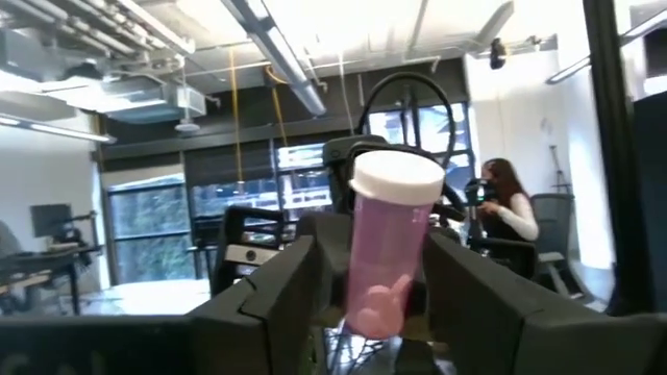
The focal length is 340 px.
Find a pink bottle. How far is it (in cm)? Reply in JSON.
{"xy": [397, 181], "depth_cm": 9.6}
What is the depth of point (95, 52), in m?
3.369
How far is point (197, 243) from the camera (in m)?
4.550
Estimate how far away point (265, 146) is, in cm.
496.5
